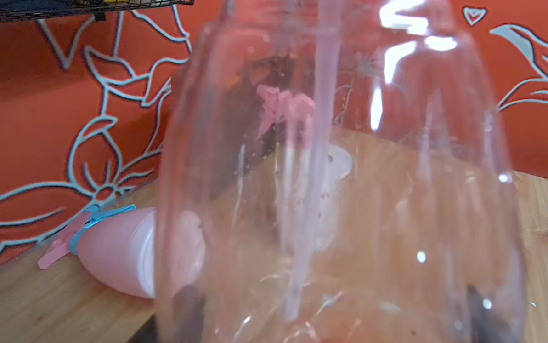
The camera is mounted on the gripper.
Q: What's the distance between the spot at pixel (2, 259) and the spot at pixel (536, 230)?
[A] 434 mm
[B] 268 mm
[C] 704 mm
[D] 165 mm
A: [C]
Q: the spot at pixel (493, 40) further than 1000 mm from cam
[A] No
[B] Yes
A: [A]
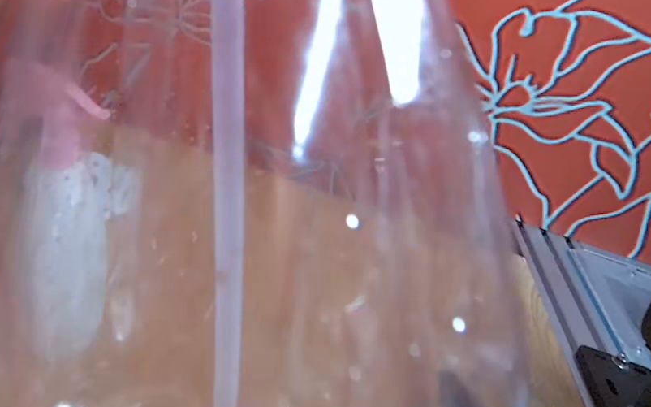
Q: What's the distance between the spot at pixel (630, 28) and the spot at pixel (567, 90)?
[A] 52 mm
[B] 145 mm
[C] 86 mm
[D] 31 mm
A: [C]
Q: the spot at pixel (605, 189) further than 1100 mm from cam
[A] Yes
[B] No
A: [B]
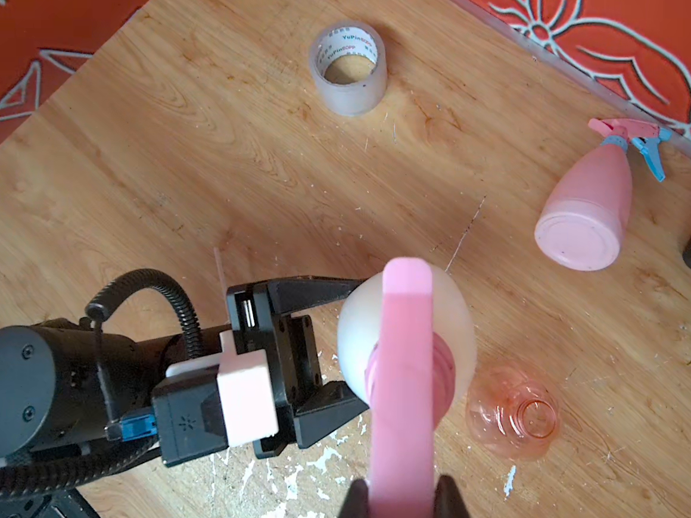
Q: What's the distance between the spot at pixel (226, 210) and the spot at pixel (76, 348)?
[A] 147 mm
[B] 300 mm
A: [B]
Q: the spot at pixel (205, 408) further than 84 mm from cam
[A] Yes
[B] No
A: [A]
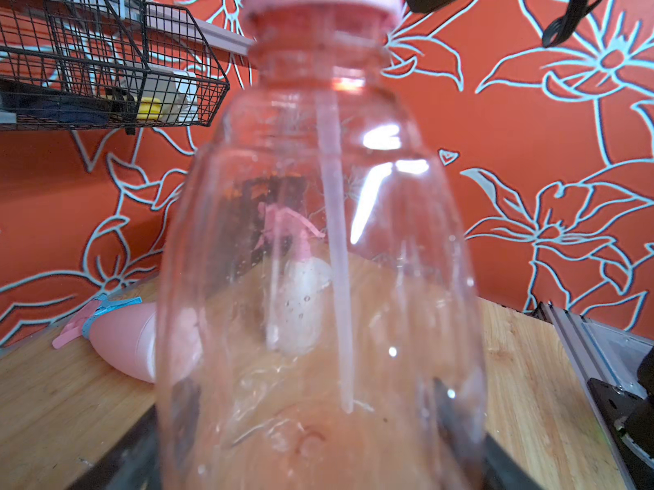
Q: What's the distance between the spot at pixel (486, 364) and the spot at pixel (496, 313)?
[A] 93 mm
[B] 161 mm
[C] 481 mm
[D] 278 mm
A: [B]
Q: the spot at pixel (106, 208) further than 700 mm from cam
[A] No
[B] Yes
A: [A]
